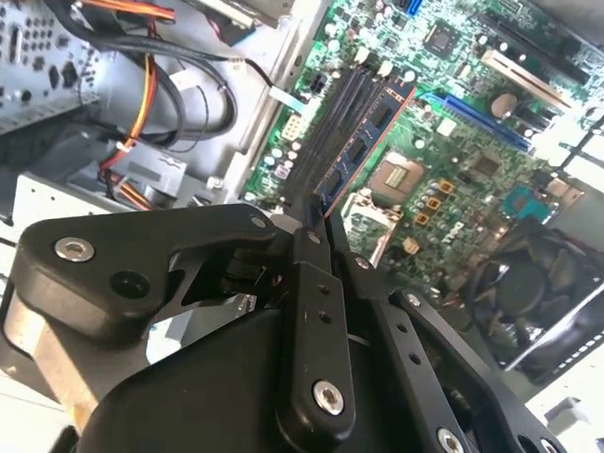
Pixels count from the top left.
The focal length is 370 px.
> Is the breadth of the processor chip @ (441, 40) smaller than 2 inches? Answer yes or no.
yes
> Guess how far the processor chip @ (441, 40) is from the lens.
0.28 metres
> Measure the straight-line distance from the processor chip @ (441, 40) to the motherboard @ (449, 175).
0.11 metres
